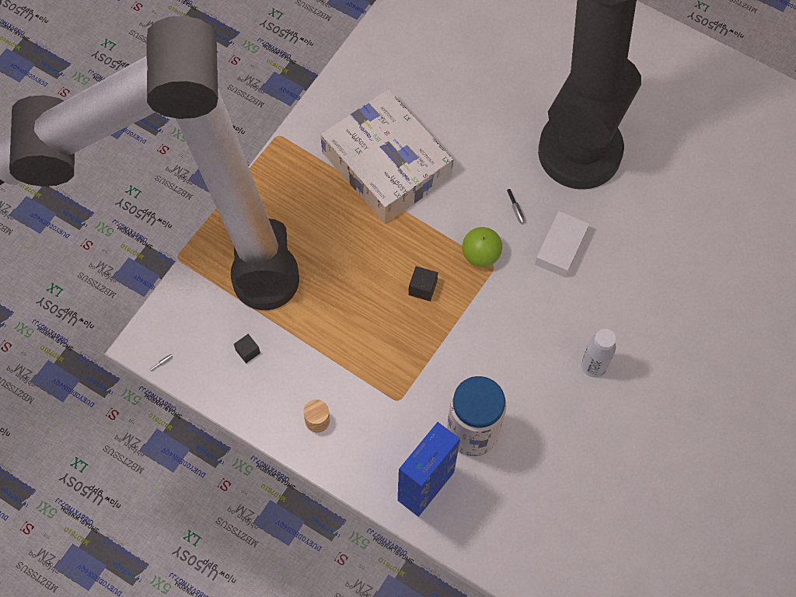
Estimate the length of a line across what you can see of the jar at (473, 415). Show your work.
Physical size ≈ 7.8 cm
Endpoints: (449, 410), (502, 421)
Size in pixels = sqrt((502 - 449)^2 + (421 - 410)^2) = 54 px
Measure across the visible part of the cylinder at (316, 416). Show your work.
Physical size ≈ 5.0 cm
Endpoints: (314, 399), (319, 432)
Size in pixels = sqrt((319 - 314)^2 + (432 - 399)^2) = 33 px
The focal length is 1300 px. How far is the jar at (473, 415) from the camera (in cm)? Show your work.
Distance = focal length * physical size / size in pixels = 1300 * 7.8 / 54 = 187.8 cm
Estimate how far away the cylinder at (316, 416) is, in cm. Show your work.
Distance = focal length * physical size / size in pixels = 1300 * 5.0 / 33 = 197.0 cm
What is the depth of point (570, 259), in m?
2.099
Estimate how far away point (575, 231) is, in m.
2.119
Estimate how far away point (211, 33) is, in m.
1.535
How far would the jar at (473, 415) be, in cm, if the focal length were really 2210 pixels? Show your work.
Distance = focal length * physical size / size in pixels = 2210 * 7.8 / 54 = 319.2 cm
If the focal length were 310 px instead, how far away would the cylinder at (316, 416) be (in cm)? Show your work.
Distance = focal length * physical size / size in pixels = 310 * 5.0 / 33 = 47.0 cm
